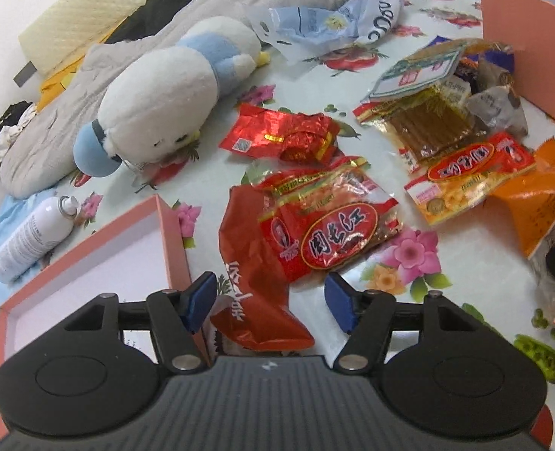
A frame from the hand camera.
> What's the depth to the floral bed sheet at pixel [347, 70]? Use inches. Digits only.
11.2
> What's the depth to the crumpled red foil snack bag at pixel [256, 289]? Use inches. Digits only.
5.7
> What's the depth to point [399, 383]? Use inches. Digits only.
2.0
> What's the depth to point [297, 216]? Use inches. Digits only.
6.9
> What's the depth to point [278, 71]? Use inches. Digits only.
12.8
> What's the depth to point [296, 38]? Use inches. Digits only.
12.2
